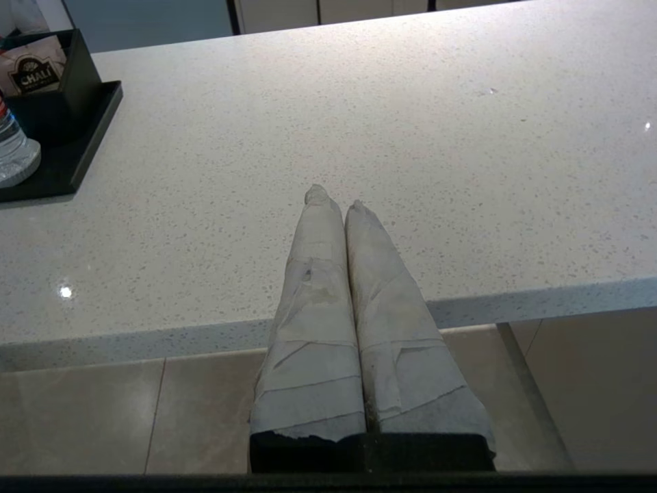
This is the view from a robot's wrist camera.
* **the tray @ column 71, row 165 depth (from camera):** 48.7 cm.
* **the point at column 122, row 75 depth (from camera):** 66.5 cm.
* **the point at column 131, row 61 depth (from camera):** 70.2 cm.
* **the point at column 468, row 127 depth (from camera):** 50.0 cm.
